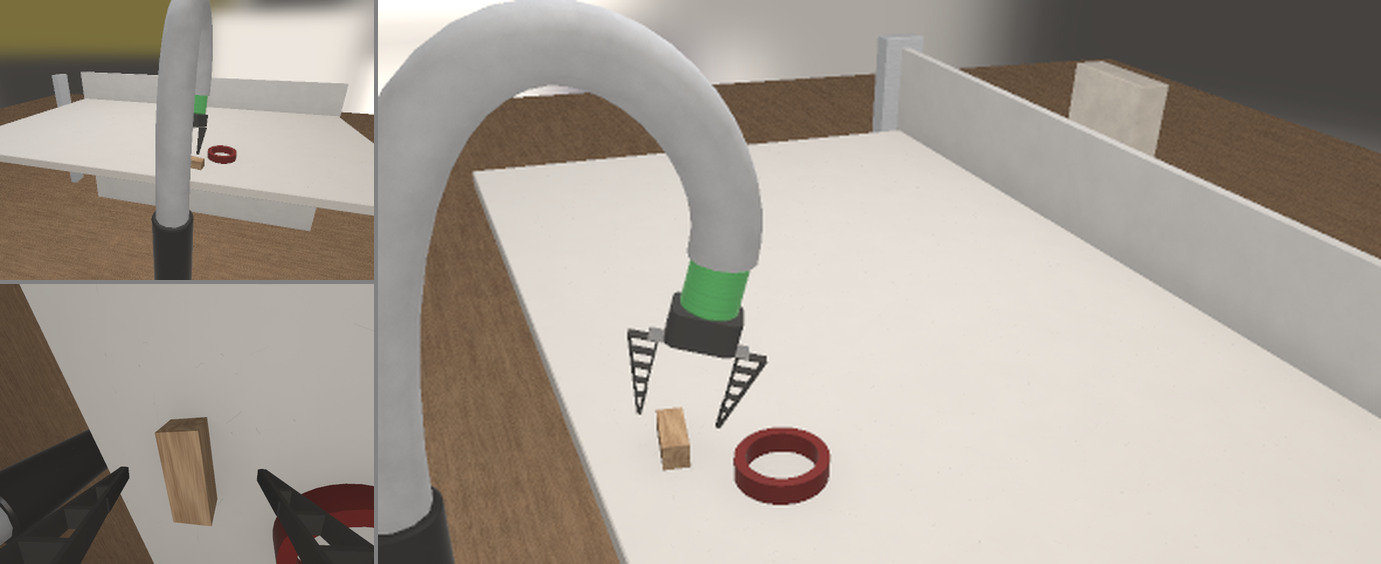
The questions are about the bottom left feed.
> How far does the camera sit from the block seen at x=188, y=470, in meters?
0.126
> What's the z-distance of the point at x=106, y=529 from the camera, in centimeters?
154.7
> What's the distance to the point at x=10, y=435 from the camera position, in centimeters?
150.9
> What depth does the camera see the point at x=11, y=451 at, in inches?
61.8
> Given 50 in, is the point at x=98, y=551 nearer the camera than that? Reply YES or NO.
NO
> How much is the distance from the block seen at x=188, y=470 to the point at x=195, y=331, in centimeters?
8.9
